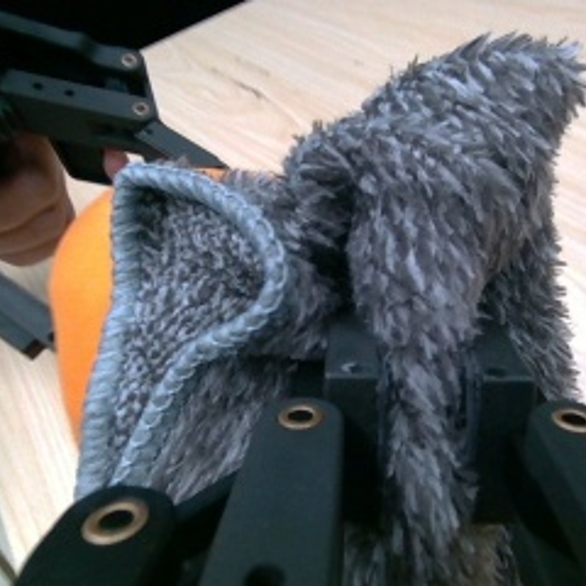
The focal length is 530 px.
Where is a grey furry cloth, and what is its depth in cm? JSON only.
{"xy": [399, 225], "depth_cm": 8.0}
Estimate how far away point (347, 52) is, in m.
0.452
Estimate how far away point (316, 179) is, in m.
0.087
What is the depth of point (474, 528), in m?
0.077
